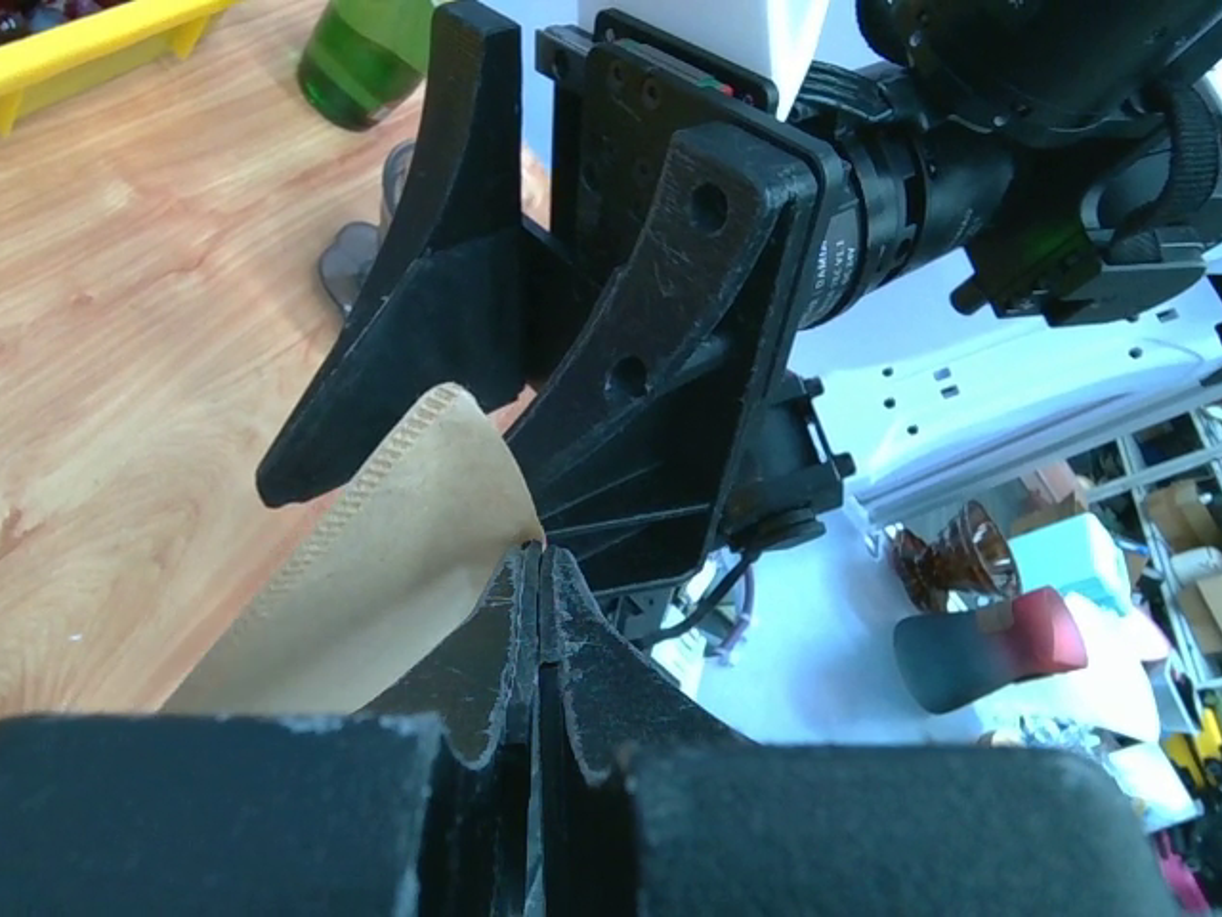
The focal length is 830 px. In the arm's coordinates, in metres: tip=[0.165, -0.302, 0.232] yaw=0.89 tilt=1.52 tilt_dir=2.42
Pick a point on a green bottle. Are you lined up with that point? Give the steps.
Green bottle: pixel (363, 67)
Spot straight below the gripper: (131, 793)
Gap right in the picture ≈ 0.000 m
Gap up in the picture ≈ 0.402 m
Picture right, in the arm's axes = (cos(yaw), sin(yaw)) = (cos(0.89), sin(0.89)) = (0.629, 0.777)
Picture up, in the arm's axes = (-sin(yaw), cos(yaw)) = (-0.777, 0.629)
Move = gap right * picture right + gap up * picture up = 0.000 * (0.629, 0.777) + 0.402 * (-0.777, 0.629) = (-0.312, 0.253) m
Target = tip + move = (0.165, -0.302) + (-0.312, 0.253) = (-0.147, -0.049) m
Length of the move = sqrt((-0.312)^2 + 0.253^2) = 0.402 m
Lined up (within 0.02 m)? 0.402 >= 0.02, so no
